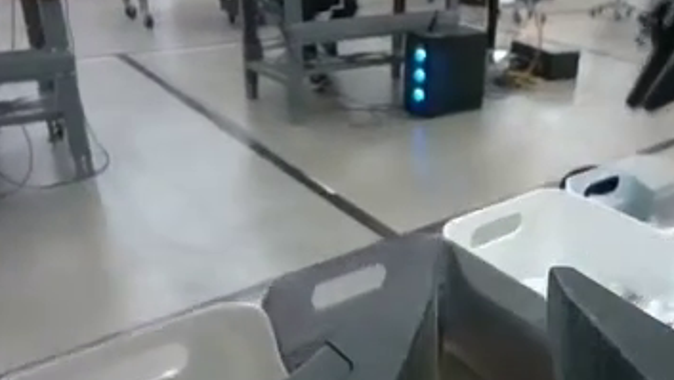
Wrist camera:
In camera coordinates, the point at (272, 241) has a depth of 236 cm.
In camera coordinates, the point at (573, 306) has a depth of 8 cm.
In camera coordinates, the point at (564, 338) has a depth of 9 cm.
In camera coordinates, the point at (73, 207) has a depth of 268 cm.
